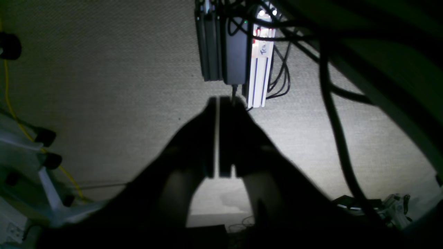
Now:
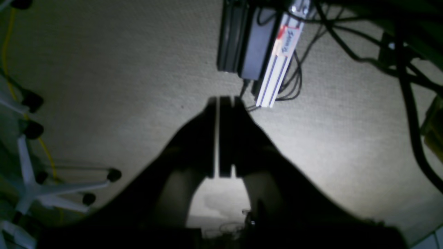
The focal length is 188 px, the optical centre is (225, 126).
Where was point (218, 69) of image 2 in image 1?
[205, 79]
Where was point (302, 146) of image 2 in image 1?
[306, 137]
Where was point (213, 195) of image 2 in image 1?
[228, 193]
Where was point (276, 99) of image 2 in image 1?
[267, 98]
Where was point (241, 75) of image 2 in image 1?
[227, 82]
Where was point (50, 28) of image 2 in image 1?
[45, 71]
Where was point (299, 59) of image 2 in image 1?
[283, 55]
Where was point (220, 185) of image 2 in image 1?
[233, 183]
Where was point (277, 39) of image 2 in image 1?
[253, 44]
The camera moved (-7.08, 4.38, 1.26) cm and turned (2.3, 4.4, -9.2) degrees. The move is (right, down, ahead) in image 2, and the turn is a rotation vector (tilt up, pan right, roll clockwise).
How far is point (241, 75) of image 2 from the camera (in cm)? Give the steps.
Same point in image 1: (227, 82)
Lens distortion: small
With the camera's turn undone = (227, 82) rotated by (-2.3, -4.4, 9.2) degrees = (219, 90)
Disparity in x = 219 − 241 = -22 px
Pixels from centre = 219 − 225 = -6 px
Depth = (focal length × move right − pixels from centre × move ahead) / disparity = (188 × (-7.08) − (-6) × 1.26) / (-22) = (-1331.04 − (-7.56)) / (-22) = -1323.48 / (-22) = 60.2 cm
